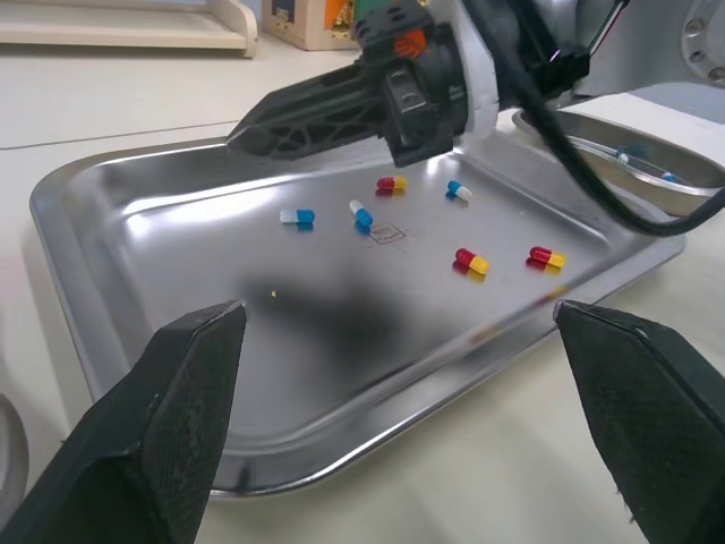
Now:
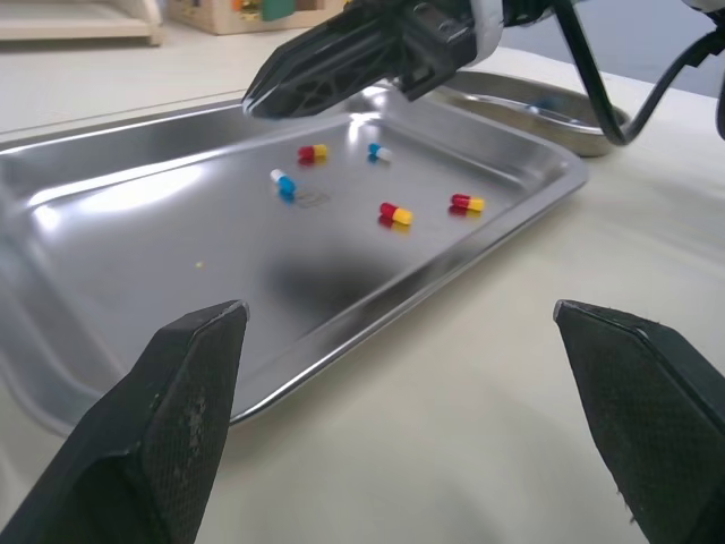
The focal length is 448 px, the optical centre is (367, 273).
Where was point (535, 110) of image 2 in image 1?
[625, 158]
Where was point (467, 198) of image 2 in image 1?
[547, 253]
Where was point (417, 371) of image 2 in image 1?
[484, 443]
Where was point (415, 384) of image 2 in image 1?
[481, 458]
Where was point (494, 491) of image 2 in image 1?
out of view
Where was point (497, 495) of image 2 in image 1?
out of view
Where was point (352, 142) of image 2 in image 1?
[431, 176]
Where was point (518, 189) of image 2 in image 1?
[602, 247]
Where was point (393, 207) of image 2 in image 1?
[471, 255]
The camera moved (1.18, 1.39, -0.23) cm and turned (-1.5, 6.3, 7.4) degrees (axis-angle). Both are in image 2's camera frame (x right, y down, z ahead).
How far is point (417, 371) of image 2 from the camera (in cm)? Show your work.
Same point in image 1: (484, 443)
Lens distortion: small
Corrected for the turn = (484, 443) rotated by (1.5, -6.3, -7.4) degrees = (451, 413)
Parallax in y = 413 - 371 = 42 px
Pixels from centre = 413 - 273 = 140 px
Depth = (focal length * move down - pixels from centre * move ahead) / parallax = (448 * 1.39 - 140 * (-0.23)) / 42 = (622.72 - (-32.2)) / 42 = 654.92 / 42 = 15.6 cm
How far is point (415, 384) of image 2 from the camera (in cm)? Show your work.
Same point in image 1: (481, 458)
Lens distortion: small
Corrected for the turn = (481, 458) rotated by (1.5, -6.3, -7.4) degrees = (450, 428)
Parallax in y = 428 - 384 = 44 px
Pixels from centre = 428 - 273 = 155 px
Depth = (focal length * move down - pixels from centre * move ahead) / parallax = (448 * 1.39 - 155 * (-0.23)) / 44 = (622.72 - (-35.65)) / 44 = 658.37 / 44 = 15.0 cm
